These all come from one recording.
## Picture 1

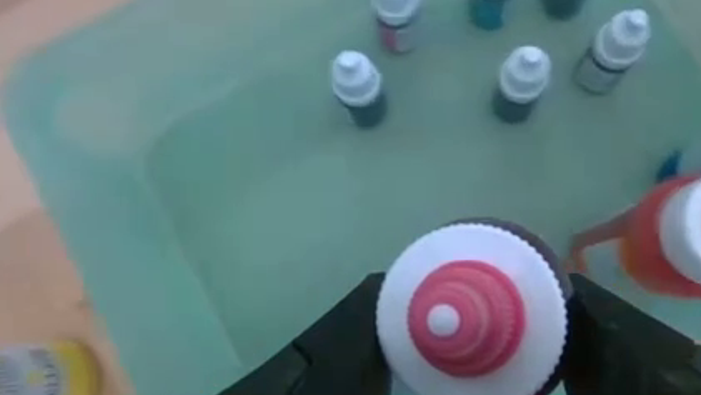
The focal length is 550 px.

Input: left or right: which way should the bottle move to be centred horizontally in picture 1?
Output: Left
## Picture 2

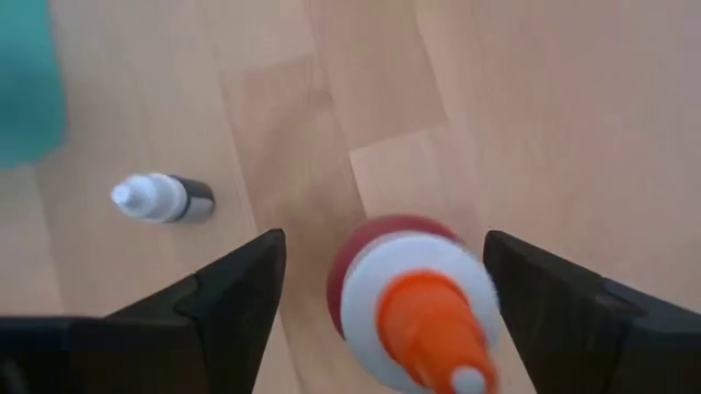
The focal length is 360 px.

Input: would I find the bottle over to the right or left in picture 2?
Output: Left
